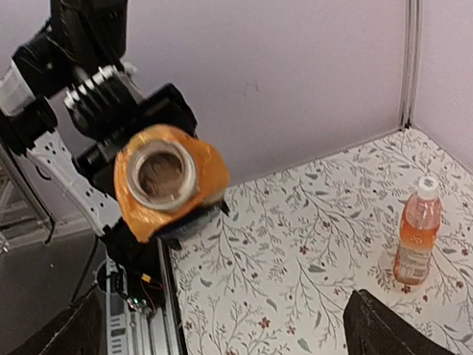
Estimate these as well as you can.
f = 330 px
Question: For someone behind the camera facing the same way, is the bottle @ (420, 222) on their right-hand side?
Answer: Yes.

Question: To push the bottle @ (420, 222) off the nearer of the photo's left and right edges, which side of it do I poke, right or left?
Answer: Left.

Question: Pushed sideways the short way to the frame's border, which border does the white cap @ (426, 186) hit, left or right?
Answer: Right.

